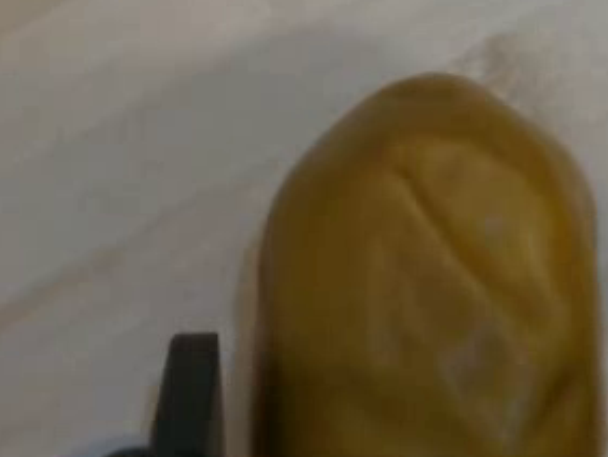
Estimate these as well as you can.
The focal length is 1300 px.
[INFO] est. distance the point at (91, 201) to the wooden cutting board at (5, 167): 19 mm.
[INFO] closer to viewer the wooden cutting board at (5, 167) vs the point at (496, 192): The point at (496, 192).
[INFO] the point at (91, 201) z distance from camera: 255 mm.
[INFO] distance between the point at (496, 192) and the point at (188, 320): 78 mm.
[INFO] sensor-to-point at (70, 149) distance: 258 mm.
[INFO] lens-to-point at (188, 320) distance: 250 mm.
[INFO] distance camera to the point at (98, 173): 257 mm.
[INFO] deeper object, the point at (46, 80) vs the point at (410, 182): The point at (46, 80).
